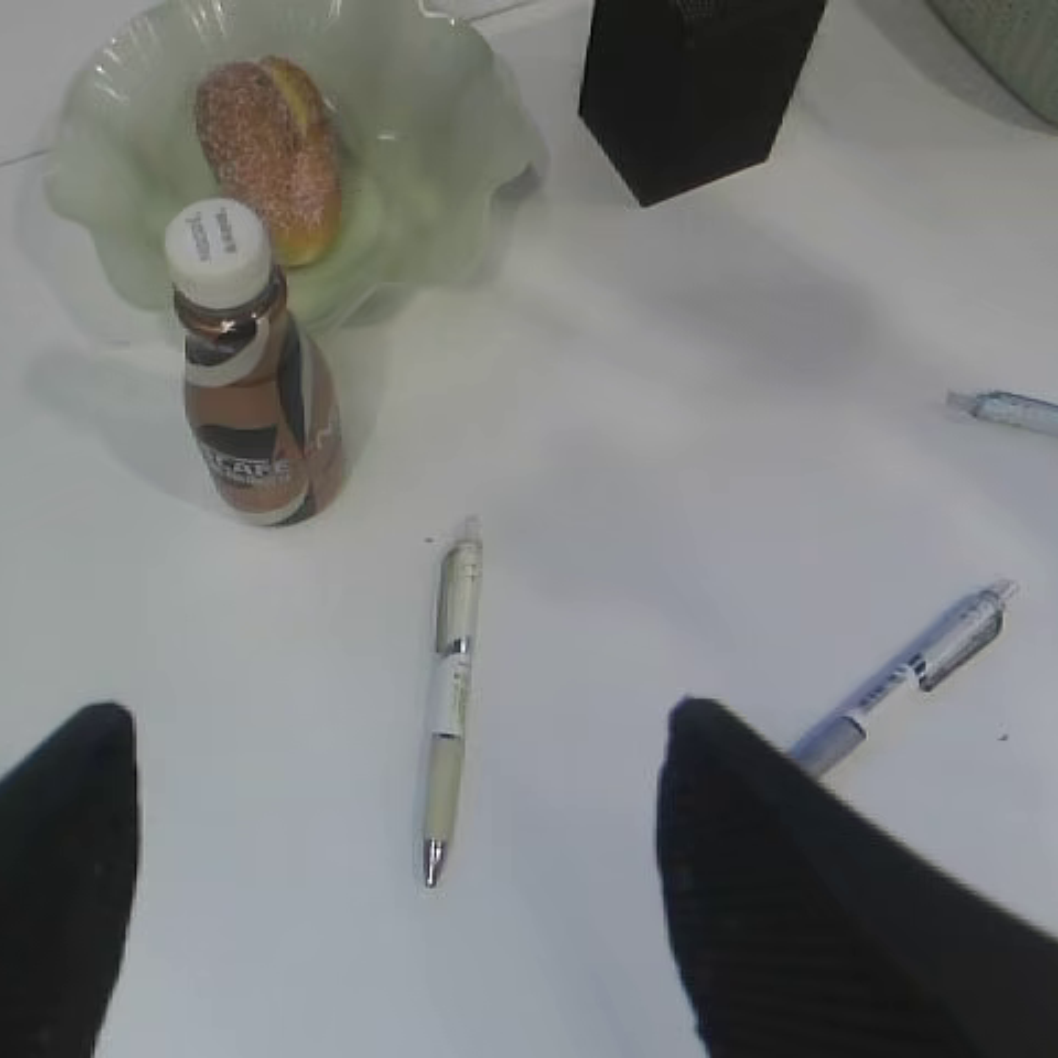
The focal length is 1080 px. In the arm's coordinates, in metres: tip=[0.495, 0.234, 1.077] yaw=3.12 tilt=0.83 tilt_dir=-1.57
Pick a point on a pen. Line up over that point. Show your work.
Pen: pixel (457, 605)
Spot straight below the gripper: (405, 954)
Offset right in the picture ≈ 0.021 m
Offset up in the picture ≈ 0.129 m
Picture right, in the arm's axes = (cos(yaw), sin(yaw)) = (cos(3.12), sin(3.12)) = (-1.000, 0.022)
Picture up, in the arm's axes = (-sin(yaw), cos(yaw)) = (-0.022, -1.000)
Move = offset right × picture right + offset up × picture up = 0.021 × (-1.000, 0.022) + 0.129 × (-0.022, -1.000) = (-0.024, -0.129) m
Goal = tip + move = (0.495, 0.234) + (-0.024, -0.129) = (0.471, 0.105) m
Length of the move = √((-0.024)² + (-0.129)²) = 0.131 m
Lined up before moving (within 0.02 m)? 0.131 ≥ 0.02, so no
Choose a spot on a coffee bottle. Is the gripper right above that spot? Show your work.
Coffee bottle: pixel (261, 402)
Spot straight below the gripper: (405, 954)
Offset right in the picture ≈ -0.051 m
Offset up in the picture ≈ 0.173 m
Picture right, in the arm's axes = (cos(yaw), sin(yaw)) = (cos(3.12), sin(3.12)) = (-1.000, 0.022)
Picture up, in the arm's axes = (-sin(yaw), cos(yaw)) = (-0.022, -1.000)
Move = offset right × picture right + offset up × picture up = -0.051 × (-1.000, 0.022) + 0.173 × (-0.022, -1.000) = (0.047, -0.174) m
Goal = tip + move = (0.495, 0.234) + (0.047, -0.174) = (0.542, 0.060) m
Length of the move = √(0.047² + (-0.174)²) = 0.180 m
Lined up (within 0.02 m)? 0.180 ≥ 0.02, so no
